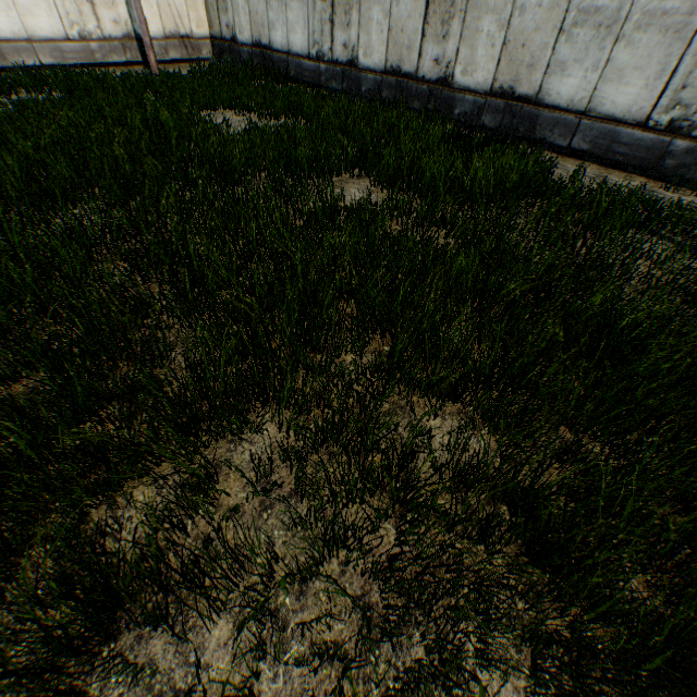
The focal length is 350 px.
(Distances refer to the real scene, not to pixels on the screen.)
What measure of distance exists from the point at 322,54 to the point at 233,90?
3.74 meters

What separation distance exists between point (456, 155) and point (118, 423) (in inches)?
301

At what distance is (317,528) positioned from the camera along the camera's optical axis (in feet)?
7.60

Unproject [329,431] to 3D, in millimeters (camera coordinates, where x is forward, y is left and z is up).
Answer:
(2609, 143, -624)

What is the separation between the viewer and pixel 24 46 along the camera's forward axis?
492 inches

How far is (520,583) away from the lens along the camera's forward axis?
2.07 meters

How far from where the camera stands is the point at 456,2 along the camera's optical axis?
869cm

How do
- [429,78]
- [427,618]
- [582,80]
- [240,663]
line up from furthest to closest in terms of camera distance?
1. [429,78]
2. [582,80]
3. [427,618]
4. [240,663]

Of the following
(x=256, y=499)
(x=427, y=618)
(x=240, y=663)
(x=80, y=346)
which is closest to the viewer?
(x=240, y=663)

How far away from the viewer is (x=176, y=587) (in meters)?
1.86

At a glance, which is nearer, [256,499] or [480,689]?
[480,689]

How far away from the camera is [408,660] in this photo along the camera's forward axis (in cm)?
188

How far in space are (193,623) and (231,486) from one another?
2.54 ft

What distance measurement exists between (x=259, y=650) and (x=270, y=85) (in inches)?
576

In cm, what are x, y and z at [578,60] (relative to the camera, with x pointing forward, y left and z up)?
(760, -502, 628)

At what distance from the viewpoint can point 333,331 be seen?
11.2 ft

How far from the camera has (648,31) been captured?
6.71 meters

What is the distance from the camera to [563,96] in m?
8.06

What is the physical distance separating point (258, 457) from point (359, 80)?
13.3 meters

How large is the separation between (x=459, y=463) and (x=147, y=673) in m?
2.11

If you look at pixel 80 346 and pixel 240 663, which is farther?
pixel 80 346

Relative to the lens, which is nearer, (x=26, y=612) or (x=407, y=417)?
(x=26, y=612)

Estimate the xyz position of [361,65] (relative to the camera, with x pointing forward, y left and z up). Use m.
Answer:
(11.35, -0.41, 9.21)
